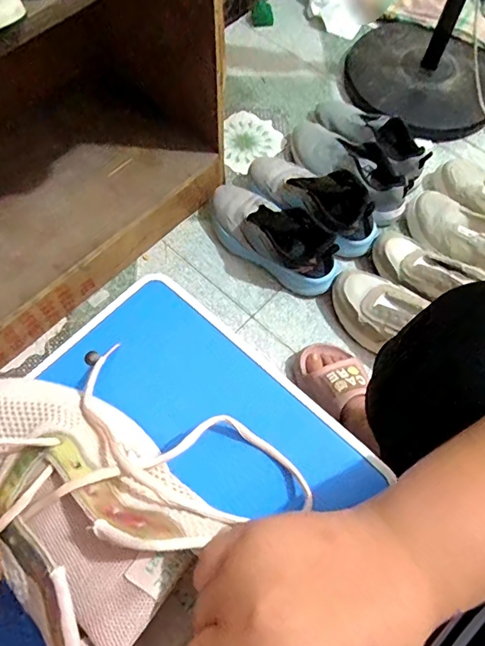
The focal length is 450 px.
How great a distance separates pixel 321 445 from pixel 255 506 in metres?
0.058

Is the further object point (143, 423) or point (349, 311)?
point (349, 311)

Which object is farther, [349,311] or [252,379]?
[349,311]

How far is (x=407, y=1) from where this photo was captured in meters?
1.142

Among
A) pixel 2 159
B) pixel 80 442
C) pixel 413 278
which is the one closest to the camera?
pixel 80 442

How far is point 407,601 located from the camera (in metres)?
0.179

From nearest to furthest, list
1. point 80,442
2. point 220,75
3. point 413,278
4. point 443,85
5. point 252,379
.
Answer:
point 80,442, point 252,379, point 220,75, point 413,278, point 443,85

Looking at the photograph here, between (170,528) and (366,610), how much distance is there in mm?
90

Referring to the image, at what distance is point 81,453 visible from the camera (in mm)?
243

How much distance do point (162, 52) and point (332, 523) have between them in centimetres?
76.4

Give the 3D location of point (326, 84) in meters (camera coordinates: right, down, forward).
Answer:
(0.199, -0.565, 1.062)

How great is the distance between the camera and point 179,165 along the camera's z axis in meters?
0.827

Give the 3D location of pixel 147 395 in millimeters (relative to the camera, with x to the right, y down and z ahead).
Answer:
(-66, 50, 311)

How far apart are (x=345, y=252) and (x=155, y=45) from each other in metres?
0.476

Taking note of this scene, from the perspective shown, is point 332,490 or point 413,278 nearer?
point 332,490

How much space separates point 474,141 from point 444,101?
0.109 m

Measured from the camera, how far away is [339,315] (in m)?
0.802

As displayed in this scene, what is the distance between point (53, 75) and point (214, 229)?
38.6 cm

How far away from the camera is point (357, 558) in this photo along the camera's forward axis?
0.622ft

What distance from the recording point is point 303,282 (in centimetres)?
81.8

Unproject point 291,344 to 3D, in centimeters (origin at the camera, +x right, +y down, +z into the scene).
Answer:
(8.8, 3.9, 80.3)

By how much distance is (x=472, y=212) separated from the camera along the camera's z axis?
83.1cm

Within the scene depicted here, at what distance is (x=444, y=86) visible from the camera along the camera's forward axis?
40.05 inches
